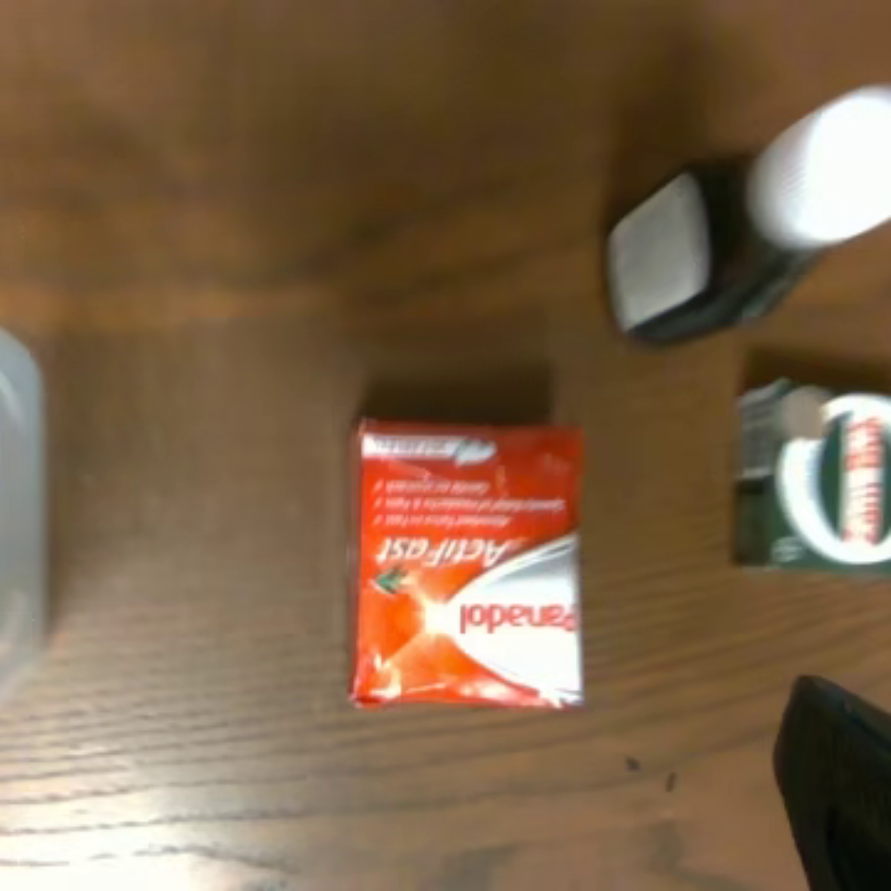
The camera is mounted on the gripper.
Prompt: What is the separation between the fingertips and the white cap seen at 770,223?
Response: 165mm

Prompt: What side-to-side motion aligns the claw with the red Panadol ActiFast box seen at 466,563?
Response: 25mm to the right

Prompt: How deep is the red Panadol ActiFast box seen at 466,563 relative to the fingertips, in the gripper's pointing direction?
Response: 132mm

